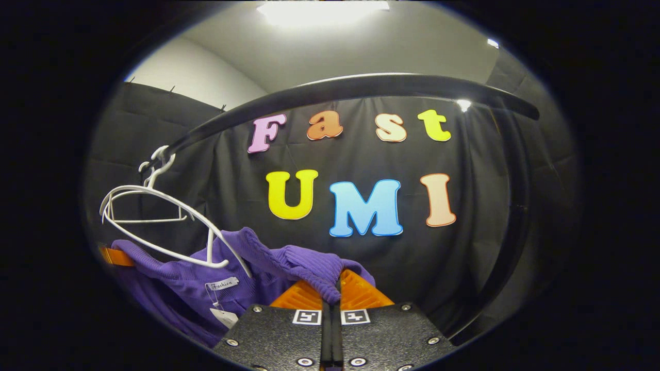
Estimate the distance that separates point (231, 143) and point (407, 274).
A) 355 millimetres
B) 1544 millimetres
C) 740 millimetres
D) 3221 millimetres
B
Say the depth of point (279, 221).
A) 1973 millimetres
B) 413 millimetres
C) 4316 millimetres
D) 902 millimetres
D
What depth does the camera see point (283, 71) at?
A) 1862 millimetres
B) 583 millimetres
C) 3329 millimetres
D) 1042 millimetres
A
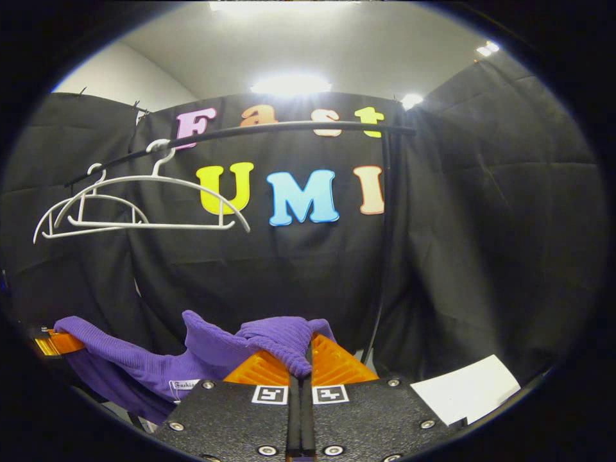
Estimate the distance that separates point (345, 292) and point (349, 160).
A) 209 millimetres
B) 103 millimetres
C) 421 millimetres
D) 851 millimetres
D
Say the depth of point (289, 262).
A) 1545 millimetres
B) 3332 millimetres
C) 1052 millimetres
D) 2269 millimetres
C
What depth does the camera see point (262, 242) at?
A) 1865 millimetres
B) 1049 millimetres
B
